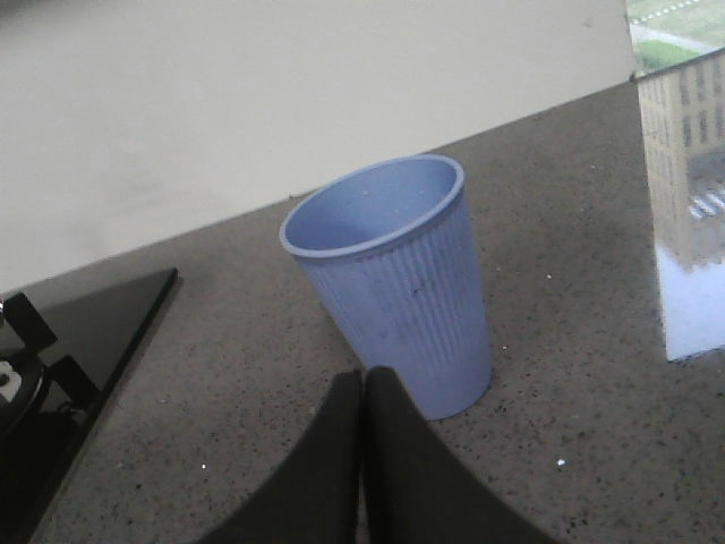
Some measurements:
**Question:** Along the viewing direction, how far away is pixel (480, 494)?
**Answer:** The depth is 70 millimeters.

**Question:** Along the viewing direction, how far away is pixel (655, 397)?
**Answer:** The depth is 233 millimeters.

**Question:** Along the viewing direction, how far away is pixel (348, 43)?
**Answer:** The depth is 524 millimeters.

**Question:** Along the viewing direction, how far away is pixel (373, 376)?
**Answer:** The depth is 109 millimeters.

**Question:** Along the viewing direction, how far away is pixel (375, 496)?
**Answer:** The depth is 91 millimeters.

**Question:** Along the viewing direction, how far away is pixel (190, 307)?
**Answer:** The depth is 459 millimeters.

